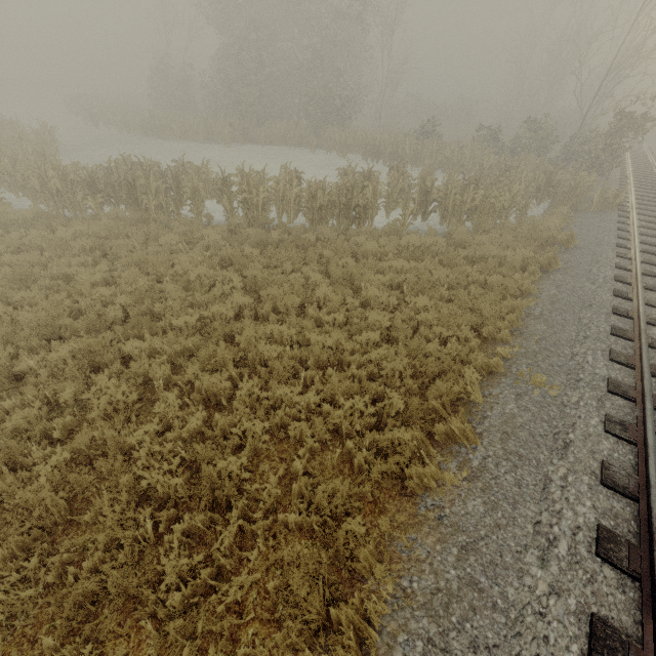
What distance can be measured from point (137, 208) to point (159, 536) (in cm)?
1196

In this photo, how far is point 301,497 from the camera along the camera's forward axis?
4719 millimetres

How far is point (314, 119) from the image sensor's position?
2791 centimetres

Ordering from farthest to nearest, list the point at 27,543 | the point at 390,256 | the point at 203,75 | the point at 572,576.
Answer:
1. the point at 203,75
2. the point at 390,256
3. the point at 27,543
4. the point at 572,576

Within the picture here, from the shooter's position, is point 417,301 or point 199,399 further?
point 417,301

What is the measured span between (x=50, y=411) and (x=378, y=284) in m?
7.43

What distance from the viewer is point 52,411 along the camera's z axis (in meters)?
5.70

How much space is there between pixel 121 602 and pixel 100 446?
2.21 m

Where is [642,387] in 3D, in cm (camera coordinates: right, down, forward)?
(546, 104, 570)

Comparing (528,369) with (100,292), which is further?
(100,292)

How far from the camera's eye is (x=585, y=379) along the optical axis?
6.00m

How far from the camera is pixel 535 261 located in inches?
408

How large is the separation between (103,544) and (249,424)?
2186 mm

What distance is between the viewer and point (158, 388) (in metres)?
6.20

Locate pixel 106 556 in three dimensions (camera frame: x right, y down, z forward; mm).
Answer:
(-2630, 2702, 3887)

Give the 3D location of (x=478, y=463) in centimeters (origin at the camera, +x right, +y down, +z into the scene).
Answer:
(218, 197, 477)

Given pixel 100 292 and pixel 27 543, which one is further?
pixel 100 292

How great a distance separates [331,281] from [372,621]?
768 cm

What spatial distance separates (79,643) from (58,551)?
123 centimetres

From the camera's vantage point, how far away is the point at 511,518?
4129mm

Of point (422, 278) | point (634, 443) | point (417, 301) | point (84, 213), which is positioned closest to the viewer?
point (634, 443)

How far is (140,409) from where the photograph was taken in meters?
5.81
